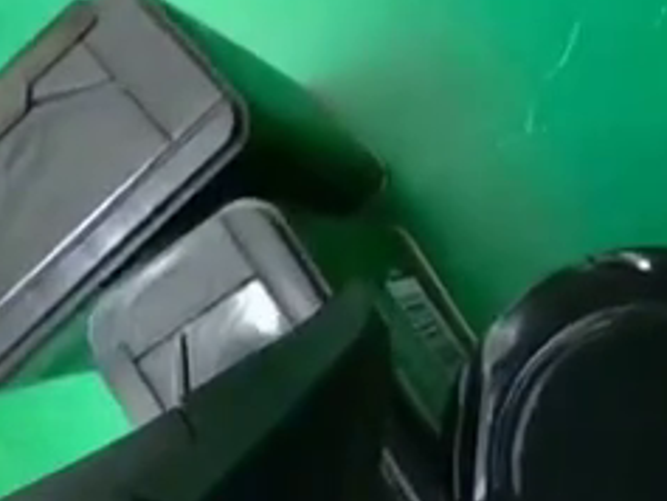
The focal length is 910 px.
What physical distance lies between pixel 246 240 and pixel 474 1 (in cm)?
10.1

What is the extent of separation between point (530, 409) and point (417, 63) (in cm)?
12.9

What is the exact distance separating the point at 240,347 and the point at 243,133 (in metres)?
0.028

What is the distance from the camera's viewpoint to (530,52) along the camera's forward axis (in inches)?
7.74

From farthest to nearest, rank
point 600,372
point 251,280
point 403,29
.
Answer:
point 403,29, point 251,280, point 600,372

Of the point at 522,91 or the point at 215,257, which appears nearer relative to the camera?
the point at 215,257

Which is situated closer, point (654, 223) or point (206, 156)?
point (206, 156)

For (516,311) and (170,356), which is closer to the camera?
(516,311)

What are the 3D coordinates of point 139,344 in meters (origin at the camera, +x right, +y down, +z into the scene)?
(-0.024, 0.012, 0.128)

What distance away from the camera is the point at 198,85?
12.7 cm

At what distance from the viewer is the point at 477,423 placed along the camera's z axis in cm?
9.1

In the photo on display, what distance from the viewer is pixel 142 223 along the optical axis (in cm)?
12.9

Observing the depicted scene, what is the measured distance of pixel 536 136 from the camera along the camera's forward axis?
0.644 feet

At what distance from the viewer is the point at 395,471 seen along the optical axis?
0.365 ft

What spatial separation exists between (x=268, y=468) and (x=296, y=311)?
0.049m

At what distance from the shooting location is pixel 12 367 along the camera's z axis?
136 millimetres

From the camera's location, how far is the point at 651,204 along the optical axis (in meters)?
0.189

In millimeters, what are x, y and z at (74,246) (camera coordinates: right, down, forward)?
(-33, -1, 131)

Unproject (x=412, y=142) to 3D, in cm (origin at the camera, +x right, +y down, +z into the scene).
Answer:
(1.8, -2.4, 20.4)

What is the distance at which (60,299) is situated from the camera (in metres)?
0.132

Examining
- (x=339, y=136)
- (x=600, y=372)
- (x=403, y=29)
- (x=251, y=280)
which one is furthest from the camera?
(x=403, y=29)

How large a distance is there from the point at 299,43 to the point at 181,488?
0.517ft
